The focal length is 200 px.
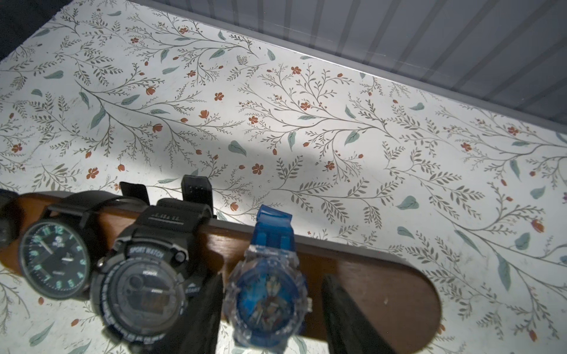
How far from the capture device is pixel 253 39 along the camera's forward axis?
38.5cm

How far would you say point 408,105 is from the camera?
342mm

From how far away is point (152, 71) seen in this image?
35.2cm

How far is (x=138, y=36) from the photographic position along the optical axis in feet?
1.255

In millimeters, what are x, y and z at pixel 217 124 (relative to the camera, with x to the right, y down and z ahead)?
(-91, -73, 316)

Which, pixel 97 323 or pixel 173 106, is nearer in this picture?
pixel 97 323

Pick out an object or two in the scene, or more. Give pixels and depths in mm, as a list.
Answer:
- translucent blue watch (267, 297): 79 mm
- black analog watch (53, 260): 99 mm
- black sport watch (141, 291): 92 mm

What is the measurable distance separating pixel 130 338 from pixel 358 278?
4.34 inches

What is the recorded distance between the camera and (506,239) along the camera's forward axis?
266mm

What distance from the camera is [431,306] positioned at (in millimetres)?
100

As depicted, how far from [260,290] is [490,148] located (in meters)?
0.430

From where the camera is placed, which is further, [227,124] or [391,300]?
[227,124]

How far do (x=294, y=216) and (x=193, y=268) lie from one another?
18.4cm

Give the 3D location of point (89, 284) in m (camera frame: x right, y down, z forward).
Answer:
(-0.094, 0.053, 0.101)

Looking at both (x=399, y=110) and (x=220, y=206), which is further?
(x=399, y=110)

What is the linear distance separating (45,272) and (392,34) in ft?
1.575

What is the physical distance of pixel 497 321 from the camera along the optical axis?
0.761 ft

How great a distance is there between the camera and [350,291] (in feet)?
0.328
